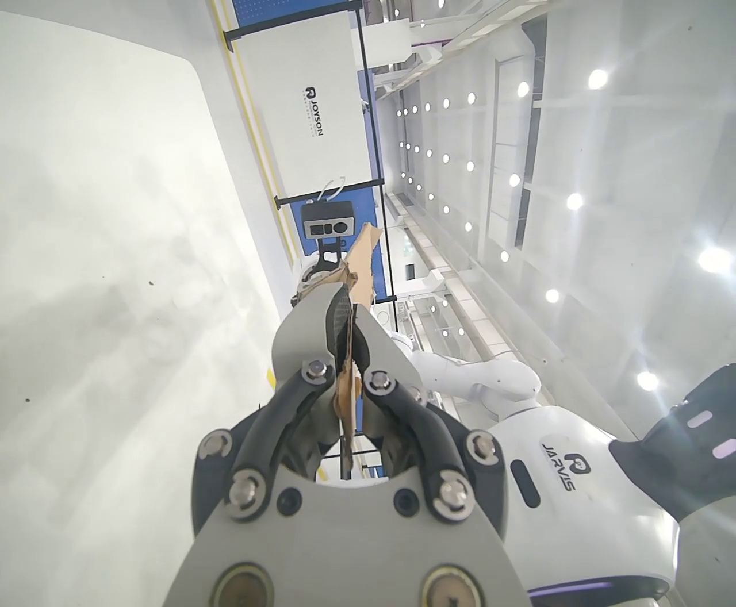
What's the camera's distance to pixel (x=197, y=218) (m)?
0.428 m
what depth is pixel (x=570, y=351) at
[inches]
177.7 in
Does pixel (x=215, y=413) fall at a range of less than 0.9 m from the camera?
yes
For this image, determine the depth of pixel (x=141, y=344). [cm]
28.6 cm
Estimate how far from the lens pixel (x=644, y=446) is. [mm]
422 mm
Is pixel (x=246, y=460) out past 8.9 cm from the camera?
no
